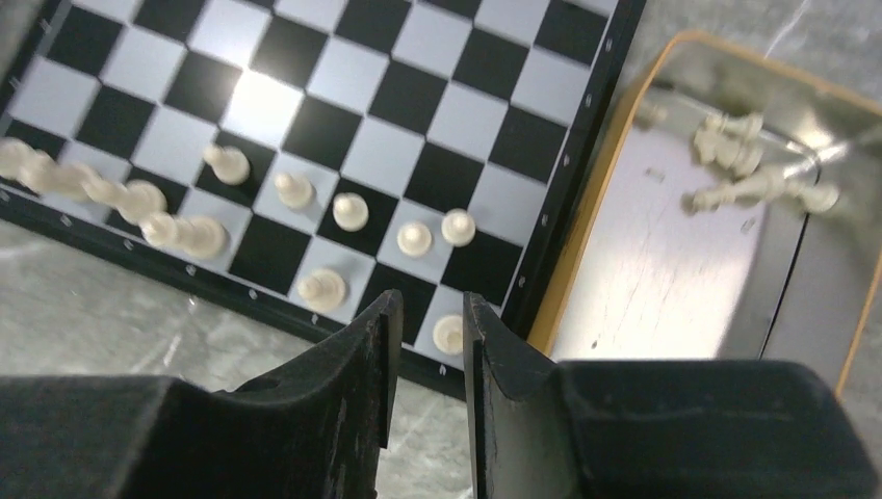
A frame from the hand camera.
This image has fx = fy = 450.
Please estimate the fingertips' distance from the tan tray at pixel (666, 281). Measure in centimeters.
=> 14.3 cm.
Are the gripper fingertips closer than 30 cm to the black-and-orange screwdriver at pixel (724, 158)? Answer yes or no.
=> I can't find the black-and-orange screwdriver in this picture.
